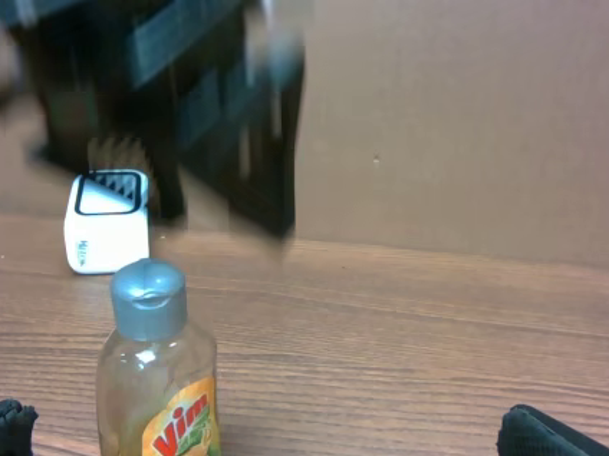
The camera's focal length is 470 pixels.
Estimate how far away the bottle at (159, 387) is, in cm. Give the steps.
Real size: about 5.3 cm
Opposite edges: (97, 391), (214, 385)
Size in the image = sqrt((214 - 97)^2 + (391 - 385)^2) = 117 px
Depth = focal length * real size / size in the image = 470 * 5.3 / 117 = 21.3 cm
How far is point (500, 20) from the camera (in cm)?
49.5
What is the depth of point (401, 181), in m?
0.586
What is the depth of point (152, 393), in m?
0.199
